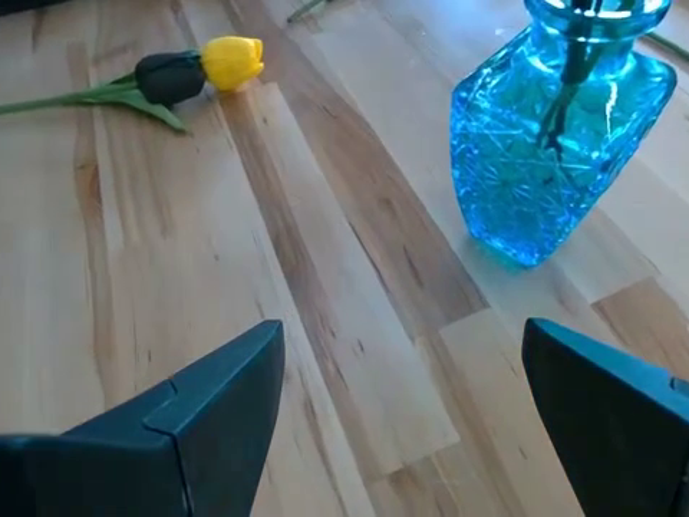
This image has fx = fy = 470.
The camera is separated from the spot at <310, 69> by 14 in.
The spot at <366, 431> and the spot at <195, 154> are 8 in apart.
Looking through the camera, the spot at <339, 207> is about 11 in away.
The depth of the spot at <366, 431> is 8 in.
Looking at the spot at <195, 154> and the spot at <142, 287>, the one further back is the spot at <195, 154>.
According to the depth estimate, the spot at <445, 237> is 10 in from the camera.
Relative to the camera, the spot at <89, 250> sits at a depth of 11 in.
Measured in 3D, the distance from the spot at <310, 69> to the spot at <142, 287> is 8 in.
